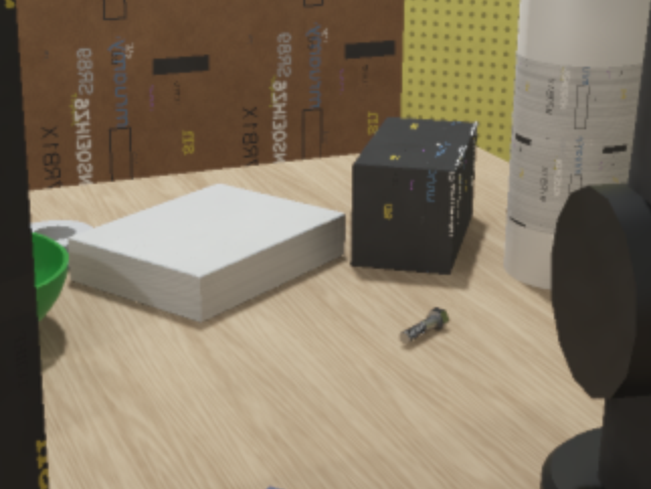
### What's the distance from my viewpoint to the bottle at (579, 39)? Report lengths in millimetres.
About 826 mm from the camera.

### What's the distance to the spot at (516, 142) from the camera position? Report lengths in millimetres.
Its depth is about 882 mm.

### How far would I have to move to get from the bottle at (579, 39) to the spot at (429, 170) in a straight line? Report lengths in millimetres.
My estimate is 135 mm.

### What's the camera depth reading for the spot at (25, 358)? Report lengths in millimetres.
About 494 mm.

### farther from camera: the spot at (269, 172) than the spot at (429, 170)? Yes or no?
Yes

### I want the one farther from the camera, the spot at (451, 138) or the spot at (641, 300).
Probably the spot at (451, 138).

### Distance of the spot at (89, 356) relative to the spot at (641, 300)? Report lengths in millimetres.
I'd say 385 mm.

